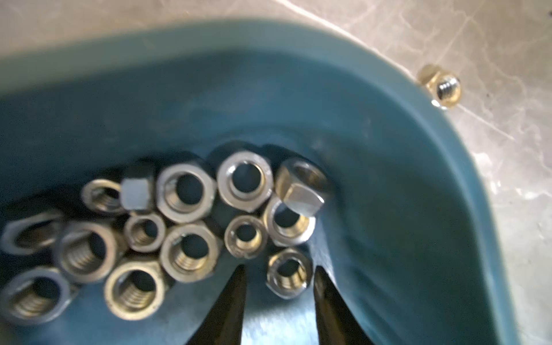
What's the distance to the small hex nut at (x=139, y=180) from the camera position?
7.5 centimeters from the camera.
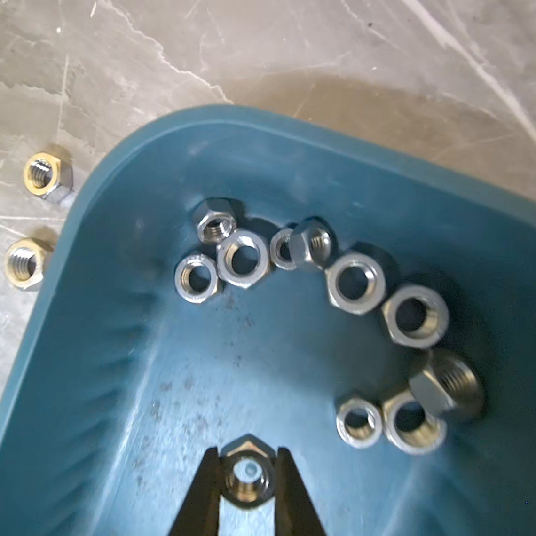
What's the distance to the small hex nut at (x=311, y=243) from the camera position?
13.9 centimeters from the camera.
